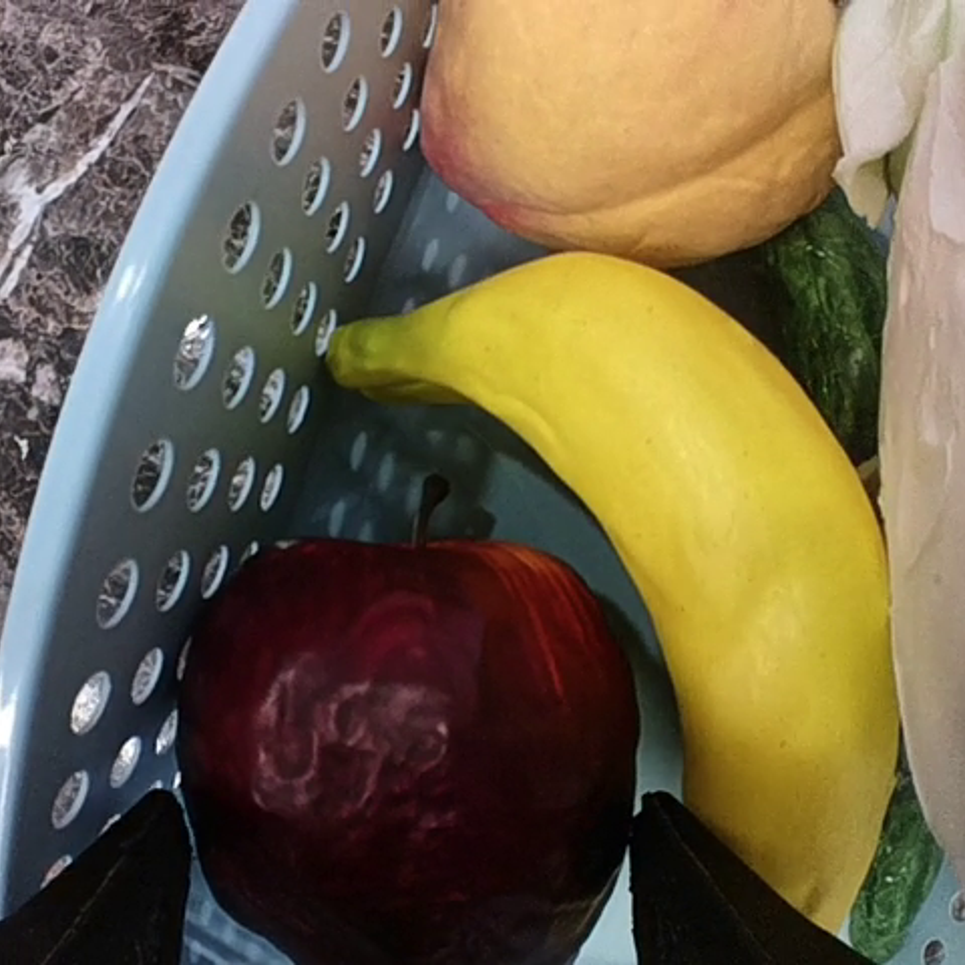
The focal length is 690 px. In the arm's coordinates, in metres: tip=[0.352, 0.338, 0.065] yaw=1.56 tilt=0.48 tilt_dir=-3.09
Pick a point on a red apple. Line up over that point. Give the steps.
Red apple: at (411, 718)
Where the gripper would land: (410, 833)
Error right in the picture ~ 0.001 m
Error up in the picture ~ 0.025 m
Picture right, in the arm's axes = (cos(yaw), sin(yaw)) = (cos(1.56), sin(1.56)) = (0.011, 1.000)
Picture up, in the arm's axes = (-sin(yaw), cos(yaw)) = (-1.000, 0.011)
Move = error right * picture right + error up * picture up = 0.001 * (0.011, 1.000) + 0.025 * (-1.000, 0.011) = (-0.025, 0.001) m
Goal = tip + move = (0.352, 0.338) + (-0.025, 0.001) = (0.327, 0.339) m
Distance to move = sqrt((-0.025)**2 + 0.001**2) = 0.025 m
Lined up before the move (within 0.02 m)? 0.025 >= 0.02, so no
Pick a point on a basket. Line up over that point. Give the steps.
Basket: at (294, 220)
Where the gripper would land: (410, 833)
Error right in the picture ~ -0.016 m
Error up in the picture ~ 0.088 m
Picture right, in the arm's axes = (cos(yaw), sin(yaw)) = (cos(1.56), sin(1.56)) = (0.011, 1.000)
Picture up, in the arm's axes = (-sin(yaw), cos(yaw)) = (-1.000, 0.011)
Move = error right * picture right + error up * picture up = -0.016 * (0.011, 1.000) + 0.088 * (-1.000, 0.011) = (-0.088, -0.015) m
Goal = tip + move = (0.352, 0.338) + (-0.088, -0.015) = (0.264, 0.323) m
Distance to move = sqrt((-0.088)**2 + (-0.015)**2) = 0.089 m
Lined up before the move (within 0.02 m)? 0.089 >= 0.02, so no
